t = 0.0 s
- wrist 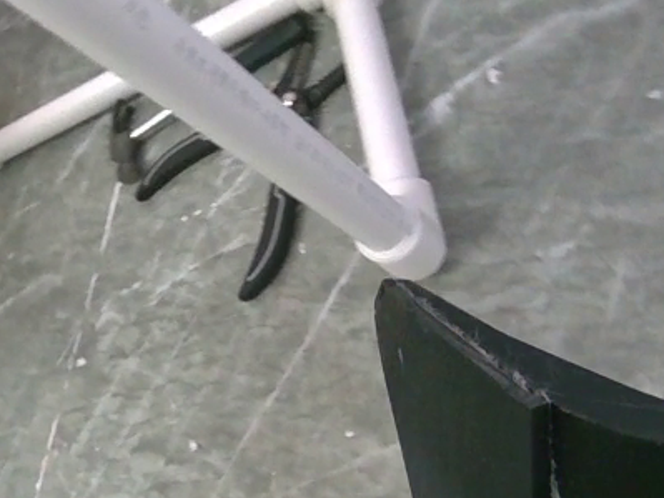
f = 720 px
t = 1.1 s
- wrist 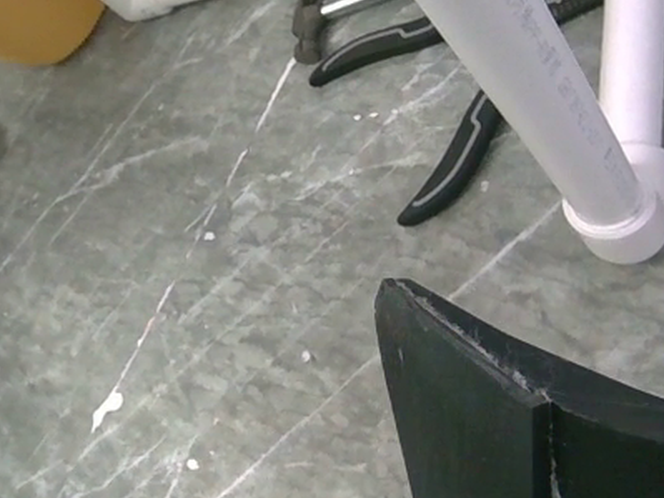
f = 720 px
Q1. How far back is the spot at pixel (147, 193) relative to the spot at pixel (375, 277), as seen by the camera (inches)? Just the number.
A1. 4.3

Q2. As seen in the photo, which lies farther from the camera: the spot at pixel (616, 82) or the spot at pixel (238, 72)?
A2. spot at pixel (238, 72)

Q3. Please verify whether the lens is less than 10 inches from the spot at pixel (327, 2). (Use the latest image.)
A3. No.

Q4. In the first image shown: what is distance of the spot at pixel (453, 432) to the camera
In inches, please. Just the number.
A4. 4.5

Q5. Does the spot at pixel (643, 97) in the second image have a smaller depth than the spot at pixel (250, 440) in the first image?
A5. Yes.

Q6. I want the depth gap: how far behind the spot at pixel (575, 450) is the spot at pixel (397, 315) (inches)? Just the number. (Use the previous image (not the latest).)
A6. 2.4

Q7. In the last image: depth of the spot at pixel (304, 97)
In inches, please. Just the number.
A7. 18.4

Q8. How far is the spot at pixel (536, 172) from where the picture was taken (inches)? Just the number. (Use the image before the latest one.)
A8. 14.9

